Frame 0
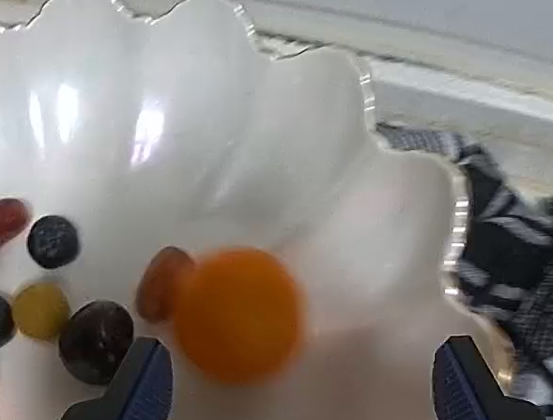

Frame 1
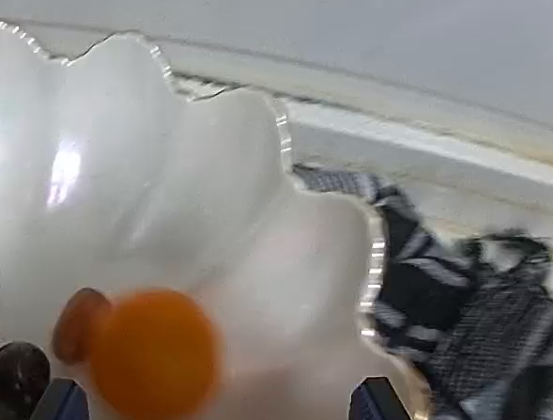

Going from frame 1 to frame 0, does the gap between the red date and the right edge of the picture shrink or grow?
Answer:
shrink
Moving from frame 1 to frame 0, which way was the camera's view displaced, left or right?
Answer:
left
